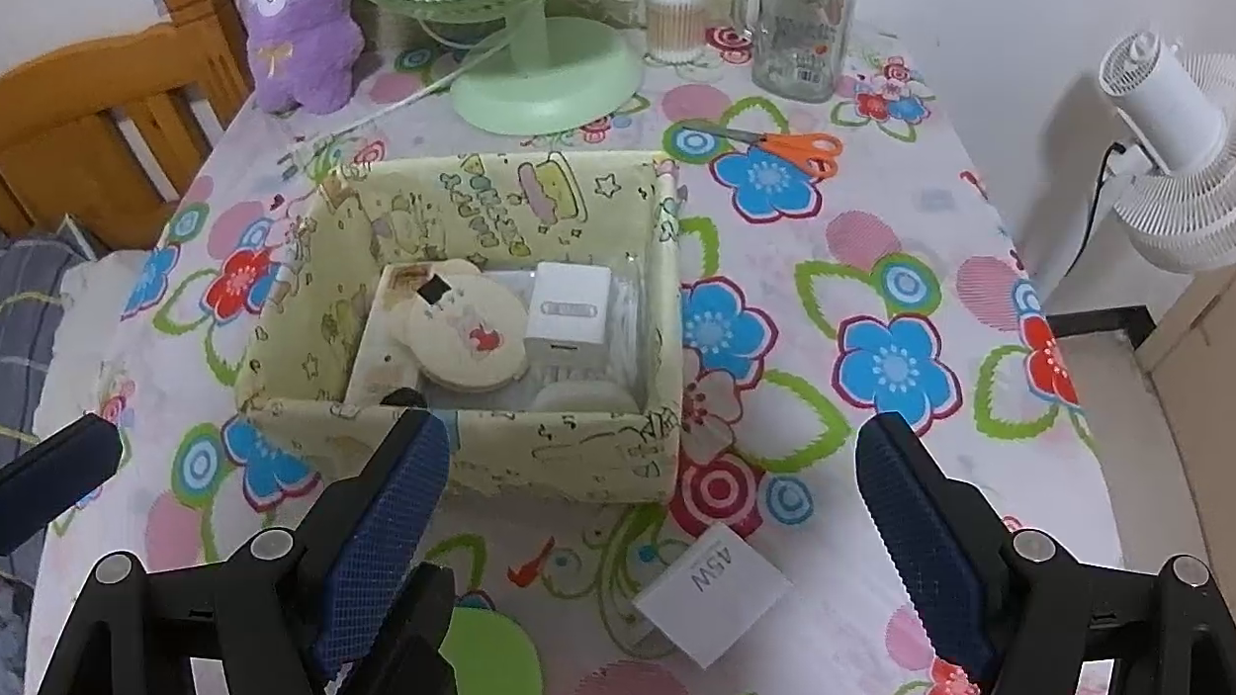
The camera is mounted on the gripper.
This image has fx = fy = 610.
Please compare the white charger at (570, 301) and the white fan and say which is nearer to the camera. Tell me briefly.
Answer:
Closer: the white charger
In this image, is the white charger at (570, 301) narrower than 80 mm?
Answer:
yes
How much is the distance from the yellow cartoon-print box at (487, 208) to the white fan at (1158, 87)? Tell me briefly.
Answer:
approx 640 mm
Find the distance between the yellow cartoon-print box and the camera. Tell me briefly.
Answer:
Looks like 334 mm.
